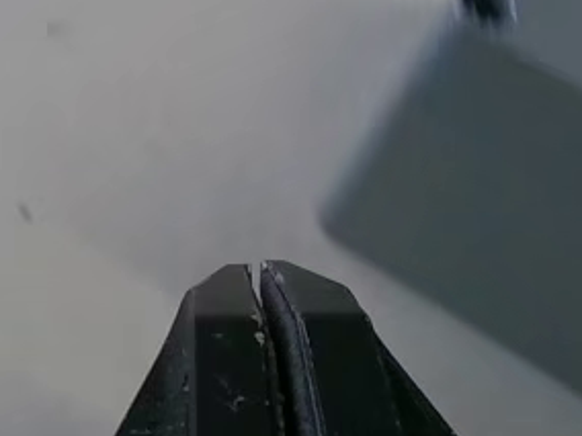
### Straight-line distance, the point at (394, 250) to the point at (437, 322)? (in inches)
0.6 in

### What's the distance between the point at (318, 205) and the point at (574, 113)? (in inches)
2.1 in

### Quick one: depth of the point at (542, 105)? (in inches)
4.3 in

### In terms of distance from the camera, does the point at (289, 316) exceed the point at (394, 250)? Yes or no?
No

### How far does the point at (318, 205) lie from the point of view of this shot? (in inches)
5.9 in

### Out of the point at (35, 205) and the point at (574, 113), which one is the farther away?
The point at (35, 205)

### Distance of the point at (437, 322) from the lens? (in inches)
5.8 in

